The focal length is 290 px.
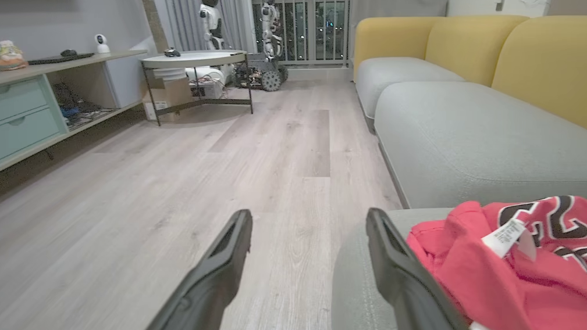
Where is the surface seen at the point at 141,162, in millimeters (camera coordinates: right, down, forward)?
(-856, -12, 1666)

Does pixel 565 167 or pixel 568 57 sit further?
pixel 568 57

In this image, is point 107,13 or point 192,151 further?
point 107,13

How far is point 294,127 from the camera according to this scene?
2059 mm

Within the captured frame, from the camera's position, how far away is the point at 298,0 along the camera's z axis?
11.824 ft

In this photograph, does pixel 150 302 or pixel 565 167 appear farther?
pixel 150 302

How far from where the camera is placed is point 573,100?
0.98m

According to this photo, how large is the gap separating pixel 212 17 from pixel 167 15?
1.488 feet

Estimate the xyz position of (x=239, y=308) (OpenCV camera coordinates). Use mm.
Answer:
(-141, 381, 766)

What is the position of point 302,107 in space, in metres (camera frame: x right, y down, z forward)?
(0.077, -0.500, 2.542)

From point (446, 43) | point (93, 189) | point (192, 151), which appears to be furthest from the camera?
point (446, 43)

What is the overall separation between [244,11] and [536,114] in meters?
3.30

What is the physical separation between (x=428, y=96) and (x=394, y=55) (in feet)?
5.21

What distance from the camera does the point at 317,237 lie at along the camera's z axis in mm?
1001

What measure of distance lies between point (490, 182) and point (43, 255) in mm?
1393

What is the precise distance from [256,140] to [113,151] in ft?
2.89

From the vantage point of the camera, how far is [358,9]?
10.715 ft

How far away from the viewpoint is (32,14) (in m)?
1.80

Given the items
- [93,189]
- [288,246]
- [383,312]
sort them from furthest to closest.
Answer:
[93,189]
[288,246]
[383,312]

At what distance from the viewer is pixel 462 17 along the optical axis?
2017 mm

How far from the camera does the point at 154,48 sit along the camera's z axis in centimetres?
280.2

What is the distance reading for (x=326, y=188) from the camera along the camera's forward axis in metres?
1.30

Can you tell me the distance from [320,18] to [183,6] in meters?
1.59
